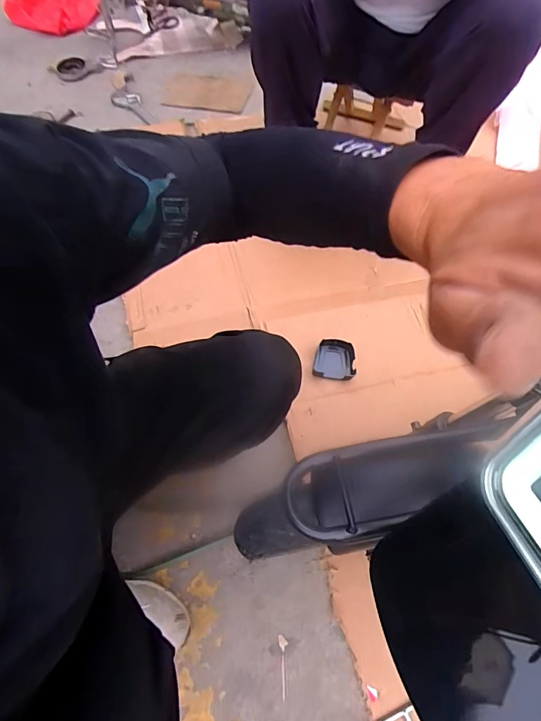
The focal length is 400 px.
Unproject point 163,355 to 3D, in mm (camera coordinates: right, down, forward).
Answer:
(-146, -7, 550)

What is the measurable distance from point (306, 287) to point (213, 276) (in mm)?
231

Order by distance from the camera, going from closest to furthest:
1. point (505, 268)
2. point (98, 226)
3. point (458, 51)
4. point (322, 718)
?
point (505, 268), point (98, 226), point (322, 718), point (458, 51)

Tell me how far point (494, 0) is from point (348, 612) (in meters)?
1.035

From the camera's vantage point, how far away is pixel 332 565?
0.705 metres

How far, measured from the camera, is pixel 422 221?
7.19 inches

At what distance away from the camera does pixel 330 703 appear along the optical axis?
64.3 centimetres

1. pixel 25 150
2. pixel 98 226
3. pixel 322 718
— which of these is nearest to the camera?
pixel 25 150

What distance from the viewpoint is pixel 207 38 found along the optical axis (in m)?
1.557

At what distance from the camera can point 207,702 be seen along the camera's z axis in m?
0.632

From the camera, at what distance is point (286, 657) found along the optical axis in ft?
2.156

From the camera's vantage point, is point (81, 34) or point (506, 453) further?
point (81, 34)

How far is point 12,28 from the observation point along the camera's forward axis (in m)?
1.673

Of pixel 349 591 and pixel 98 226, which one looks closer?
pixel 98 226

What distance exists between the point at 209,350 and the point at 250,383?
75 millimetres

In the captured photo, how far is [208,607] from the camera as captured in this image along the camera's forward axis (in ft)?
2.284

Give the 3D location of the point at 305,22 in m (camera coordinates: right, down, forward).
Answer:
(0.069, -0.659, 0.787)

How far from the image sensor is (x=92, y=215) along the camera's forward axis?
0.249 m

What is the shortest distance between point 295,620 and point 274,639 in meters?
0.046

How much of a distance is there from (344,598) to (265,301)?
66.9 cm

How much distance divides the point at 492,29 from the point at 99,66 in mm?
1446

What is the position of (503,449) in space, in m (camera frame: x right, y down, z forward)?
(0.127, 0.049, 0.221)

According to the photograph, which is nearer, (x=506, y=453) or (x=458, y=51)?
(x=506, y=453)
